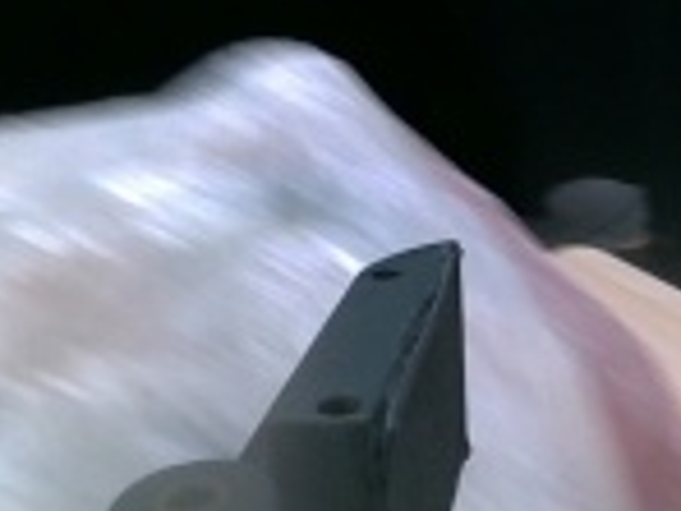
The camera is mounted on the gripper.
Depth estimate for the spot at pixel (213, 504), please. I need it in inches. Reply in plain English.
Along the camera's viewing axis, the spot at pixel (213, 504) is 2.7 inches out.
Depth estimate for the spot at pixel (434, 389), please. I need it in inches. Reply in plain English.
Along the camera's viewing axis, the spot at pixel (434, 389) is 3.5 inches out.
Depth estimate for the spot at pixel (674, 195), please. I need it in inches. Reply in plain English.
Along the camera's viewing axis, the spot at pixel (674, 195) is 66.7 inches out.
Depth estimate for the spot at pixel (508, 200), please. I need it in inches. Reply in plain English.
Along the camera's viewing axis, the spot at pixel (508, 200) is 69.3 inches out.
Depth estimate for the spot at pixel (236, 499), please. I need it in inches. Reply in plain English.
Along the camera's viewing axis, the spot at pixel (236, 499) is 2.7 inches out.
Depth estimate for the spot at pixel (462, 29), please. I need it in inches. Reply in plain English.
Along the camera's viewing axis, the spot at pixel (462, 29) is 62.2 inches out.
